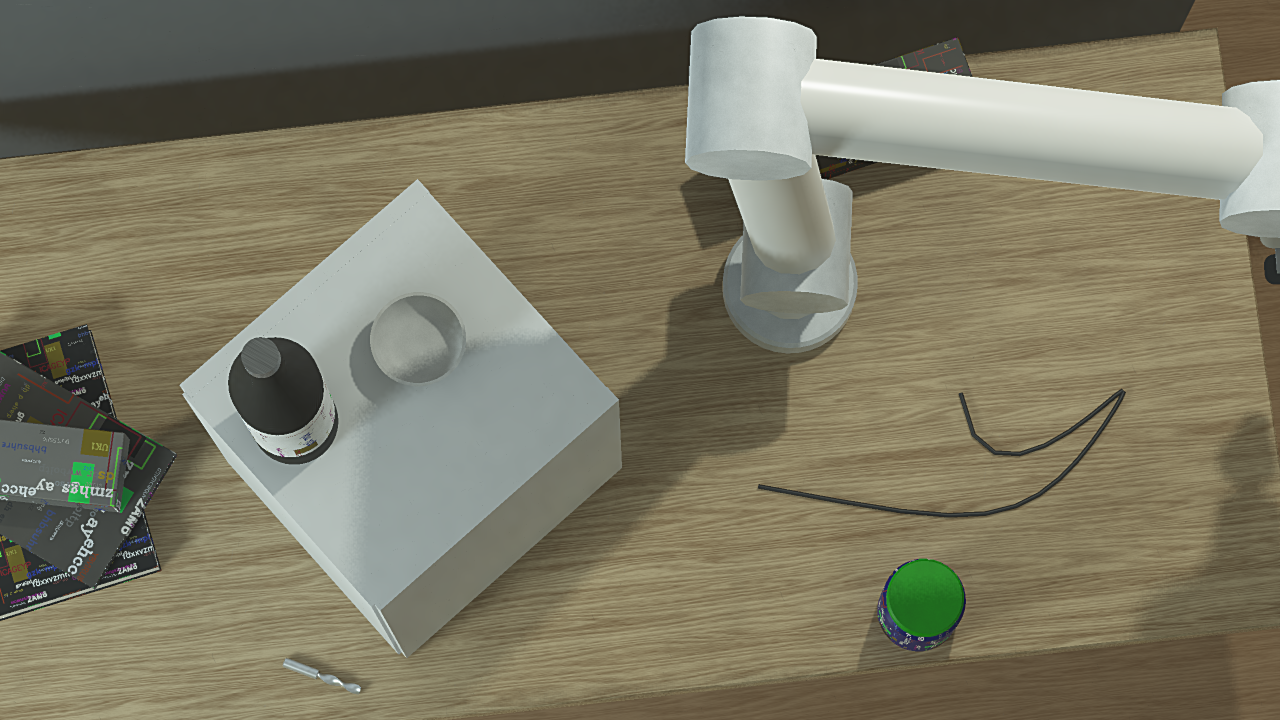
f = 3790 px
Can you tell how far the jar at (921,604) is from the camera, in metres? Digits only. 3.53
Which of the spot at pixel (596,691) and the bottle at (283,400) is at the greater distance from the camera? spot at pixel (596,691)
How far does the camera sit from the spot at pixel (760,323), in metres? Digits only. 3.66
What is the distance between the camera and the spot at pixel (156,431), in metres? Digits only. 3.67
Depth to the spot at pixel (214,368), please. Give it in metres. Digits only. 3.31
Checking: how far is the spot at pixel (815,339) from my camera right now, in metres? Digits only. 3.65
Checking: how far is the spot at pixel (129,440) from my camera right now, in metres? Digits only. 3.63
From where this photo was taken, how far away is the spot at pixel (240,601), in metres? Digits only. 3.64
